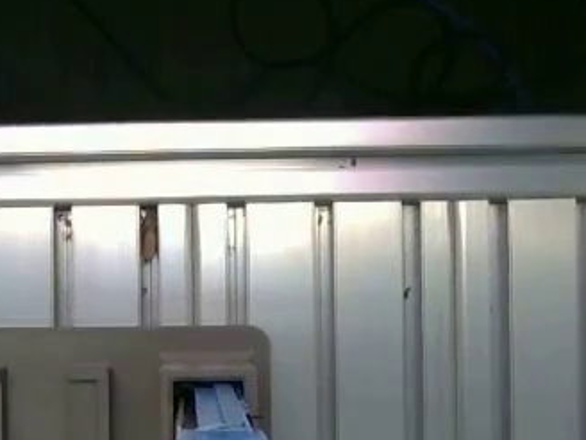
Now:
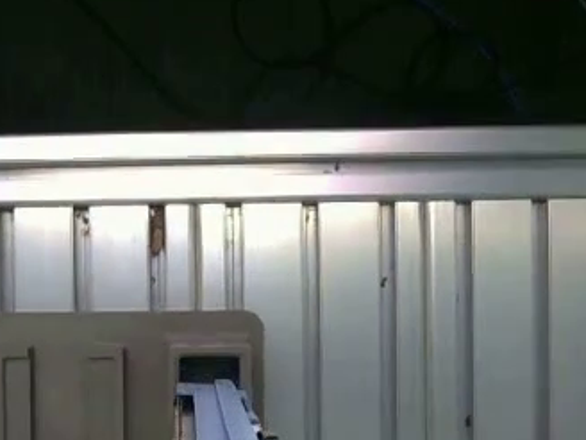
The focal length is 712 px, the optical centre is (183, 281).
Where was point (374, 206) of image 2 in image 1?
[396, 206]
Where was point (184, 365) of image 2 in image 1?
[179, 388]
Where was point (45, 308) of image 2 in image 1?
[21, 323]
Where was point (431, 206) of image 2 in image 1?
[461, 206]
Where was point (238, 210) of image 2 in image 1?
[241, 210]
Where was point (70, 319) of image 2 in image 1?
[49, 335]
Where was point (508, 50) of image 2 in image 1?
[517, 51]
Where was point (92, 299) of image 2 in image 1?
[74, 313]
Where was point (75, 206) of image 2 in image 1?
[56, 206]
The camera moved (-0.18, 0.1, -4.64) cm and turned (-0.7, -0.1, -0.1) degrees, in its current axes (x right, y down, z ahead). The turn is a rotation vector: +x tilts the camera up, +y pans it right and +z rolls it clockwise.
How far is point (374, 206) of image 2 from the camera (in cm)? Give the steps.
Same point in image 1: (396, 206)
Lens distortion: small
With the camera's turn undone = (396, 206) rotated by (0.7, 0.1, 0.1) degrees = (398, 198)
Disparity in x = 398 - 374 = 24 px
Pixels from centre = 398 - 183 = 215 px
Depth = (focal length * move right - pixels from centre * move ahead) / disparity = (712 * (-0.18) - 215 * (-4.64)) / 24 = (-128.16 - (-997.6)) / 24 = 869.44 / 24 = 36.2 cm
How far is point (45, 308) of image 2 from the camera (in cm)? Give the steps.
Same point in image 1: (21, 323)
Lens distortion: small
With the camera's turn undone = (21, 323) rotated by (0.7, 0.1, 0.1) degrees = (22, 314)
Disparity in x = 22 - 45 = -23 px
Pixels from centre = 22 - 183 = -161 px
Depth = (focal length * move right - pixels from centre * move ahead) / disparity = (712 * (-0.18) - (-161) * (-4.64)) / (-23) = (-128.16 - 747.04) / (-23) = -875.2 / (-23) = 38.1 cm
